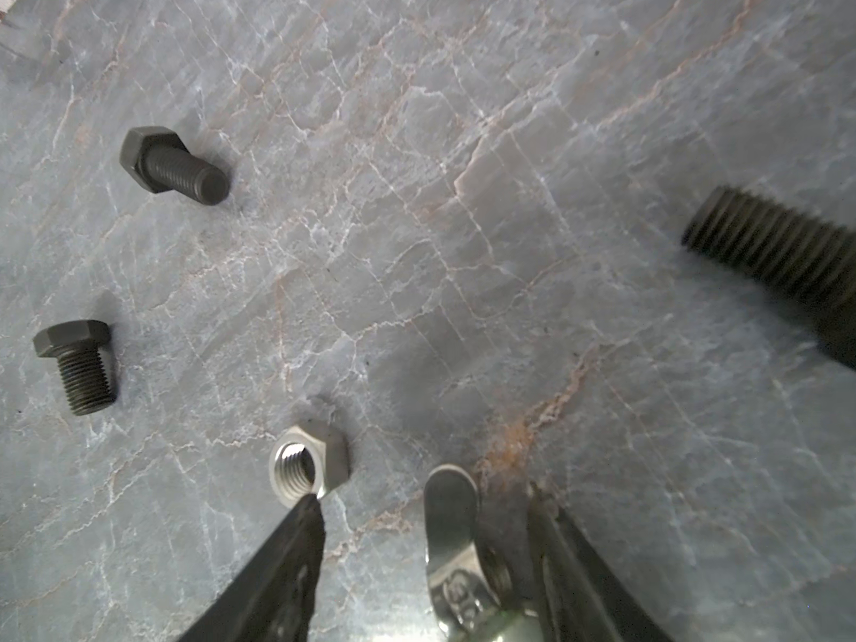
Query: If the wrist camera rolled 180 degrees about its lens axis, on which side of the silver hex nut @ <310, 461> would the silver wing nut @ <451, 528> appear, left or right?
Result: Left.
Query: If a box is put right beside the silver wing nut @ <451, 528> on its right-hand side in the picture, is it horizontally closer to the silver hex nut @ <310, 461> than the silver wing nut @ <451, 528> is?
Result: No.
